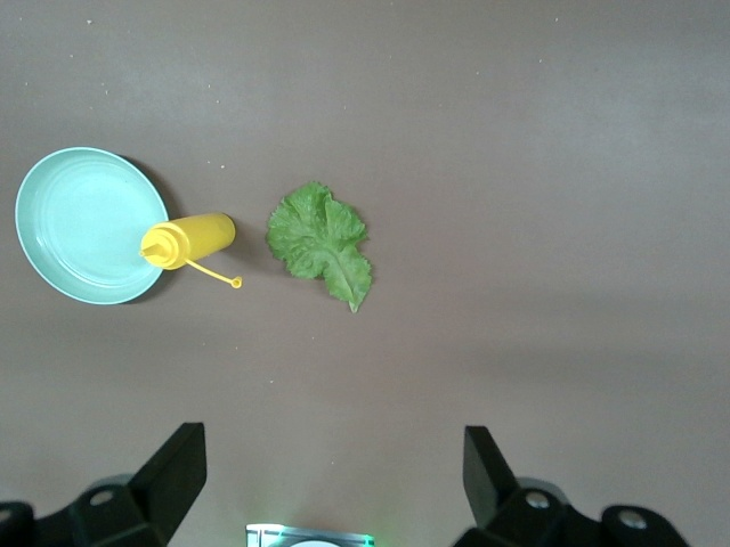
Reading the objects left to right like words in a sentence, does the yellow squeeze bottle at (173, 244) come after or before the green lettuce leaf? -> before
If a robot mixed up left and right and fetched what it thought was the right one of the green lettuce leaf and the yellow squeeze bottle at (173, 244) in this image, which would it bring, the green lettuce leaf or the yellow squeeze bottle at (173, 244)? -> the yellow squeeze bottle
